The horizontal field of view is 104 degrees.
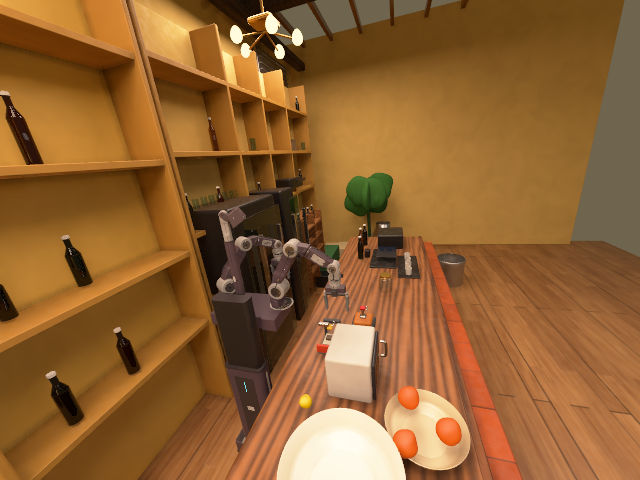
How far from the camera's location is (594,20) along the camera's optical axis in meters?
3.69

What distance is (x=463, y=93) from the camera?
14.441ft

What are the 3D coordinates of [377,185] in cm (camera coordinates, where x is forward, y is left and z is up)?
(433.2, -100.0, 94.8)

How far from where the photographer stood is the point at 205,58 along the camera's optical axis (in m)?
2.24

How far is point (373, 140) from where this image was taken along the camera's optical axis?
5.05 m

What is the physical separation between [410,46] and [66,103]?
5.01 m

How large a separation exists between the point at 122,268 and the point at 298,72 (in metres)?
5.00

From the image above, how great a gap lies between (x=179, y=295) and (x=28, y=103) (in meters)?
1.42

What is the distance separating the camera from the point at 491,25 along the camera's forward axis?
4017 mm

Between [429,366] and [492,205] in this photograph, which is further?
[492,205]

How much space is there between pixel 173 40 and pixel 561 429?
4220 mm

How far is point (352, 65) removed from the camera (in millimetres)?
4728

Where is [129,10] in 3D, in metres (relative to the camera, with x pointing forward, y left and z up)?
(1.457, 1.114, 1.342)

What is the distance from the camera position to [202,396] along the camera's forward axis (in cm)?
234.4

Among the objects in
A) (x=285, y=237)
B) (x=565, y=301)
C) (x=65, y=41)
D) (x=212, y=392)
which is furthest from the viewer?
(x=565, y=301)

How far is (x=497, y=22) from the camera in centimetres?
398.6

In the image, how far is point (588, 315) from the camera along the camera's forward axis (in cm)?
286.1

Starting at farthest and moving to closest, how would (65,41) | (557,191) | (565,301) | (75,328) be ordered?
(557,191) → (565,301) → (75,328) → (65,41)

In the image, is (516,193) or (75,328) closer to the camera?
(75,328)

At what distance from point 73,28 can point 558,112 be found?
6.08 meters

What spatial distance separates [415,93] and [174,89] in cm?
416.4

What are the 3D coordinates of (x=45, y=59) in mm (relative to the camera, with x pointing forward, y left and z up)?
(1305, 1438, 946)

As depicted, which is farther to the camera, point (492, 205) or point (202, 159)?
point (492, 205)
